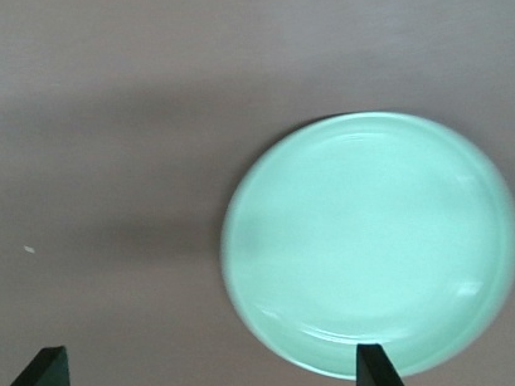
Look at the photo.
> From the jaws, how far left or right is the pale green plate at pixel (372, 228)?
It comes to 105 millimetres right.
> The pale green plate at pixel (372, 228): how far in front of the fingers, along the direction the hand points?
Around 192 millimetres forward.
